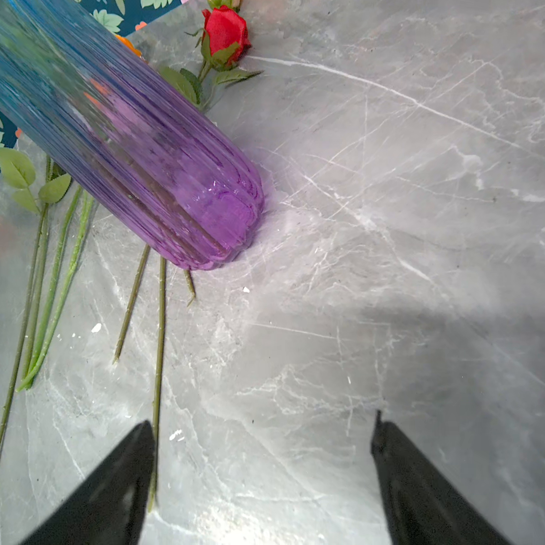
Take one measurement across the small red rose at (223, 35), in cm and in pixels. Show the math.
True size ≈ 4.4 cm
Edge pixels: (209, 39), (247, 30)
Size in pixels = √((247 − 209)² + (39 − 30)²) = 39 px
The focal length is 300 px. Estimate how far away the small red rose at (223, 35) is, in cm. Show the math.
Depth = focal length × true size ÷ size in pixels = 300 × 4.4 ÷ 39 = 33.8 cm
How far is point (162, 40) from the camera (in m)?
0.501
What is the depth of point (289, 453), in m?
0.187
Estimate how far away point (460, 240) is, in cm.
18.7
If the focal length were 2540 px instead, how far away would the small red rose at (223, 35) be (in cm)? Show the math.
Depth = focal length × true size ÷ size in pixels = 2540 × 4.4 ÷ 39 = 286.6 cm
